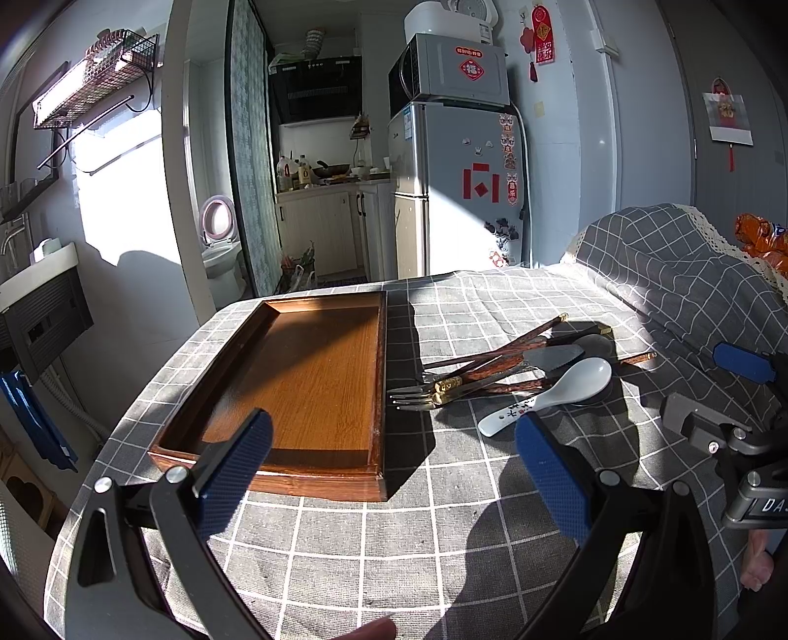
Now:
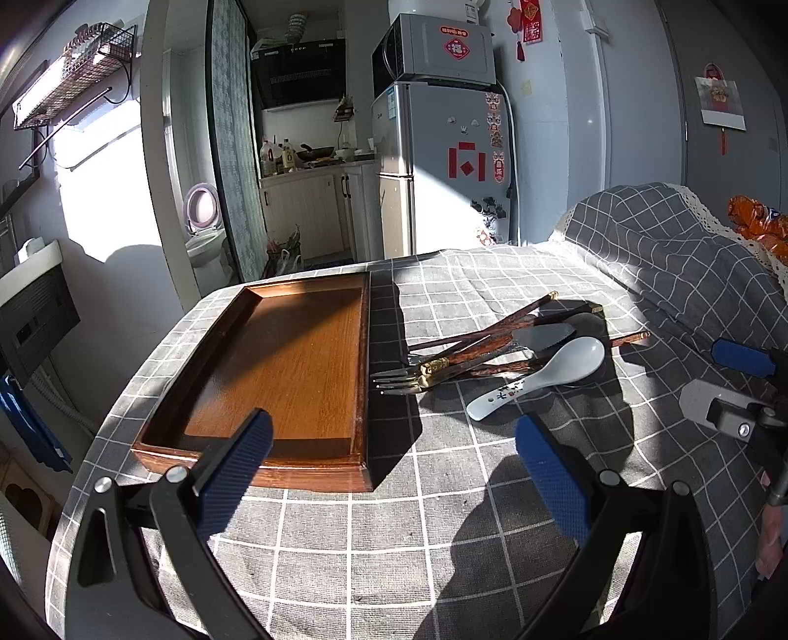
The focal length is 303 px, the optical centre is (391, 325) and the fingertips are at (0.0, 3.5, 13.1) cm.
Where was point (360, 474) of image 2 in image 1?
[376, 484]
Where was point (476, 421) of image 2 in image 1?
[487, 437]
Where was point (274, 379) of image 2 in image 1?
[292, 392]
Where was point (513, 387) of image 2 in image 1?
[523, 405]
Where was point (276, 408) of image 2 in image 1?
[294, 420]
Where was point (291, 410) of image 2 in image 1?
[309, 422]
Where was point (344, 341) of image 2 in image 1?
[361, 358]
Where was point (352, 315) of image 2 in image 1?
[368, 333]
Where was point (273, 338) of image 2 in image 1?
[291, 353]
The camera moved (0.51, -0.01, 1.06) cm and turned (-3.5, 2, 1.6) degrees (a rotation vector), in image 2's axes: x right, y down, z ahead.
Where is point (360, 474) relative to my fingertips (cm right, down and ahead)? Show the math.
Same point in image 1: (376, 484)
Lens distortion: too large to triangulate
Depth by eye ≈ 14.9 cm
Right of the camera ≈ -1.7 cm
Down from the camera ≈ 8.1 cm
Offset = (right, down, depth) - fingertips = (-1.7, 8.1, 14.9) - (0.0, 3.5, 13.1) = (-1.7, 4.6, 1.8) cm
Between the fingers? no
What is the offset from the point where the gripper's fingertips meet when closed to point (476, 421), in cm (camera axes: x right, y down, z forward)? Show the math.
Same point in image 1: (487, 437)
Lens distortion: small
With the camera's turn undone = (487, 437) rotated by (3.5, -2, -1.6) degrees = (476, 413)
Parallax in y = 413 - 421 = -8 px, too small to triangulate
Depth by eye ≈ 20.2 cm
Right of the camera ≈ 6.1 cm
Down from the camera ≈ 6.8 cm
Offset = (right, down, depth) - fingertips = (6.1, 6.8, 20.2) - (0.0, 3.5, 13.1) = (6.1, 3.3, 7.1) cm
Between the fingers? no
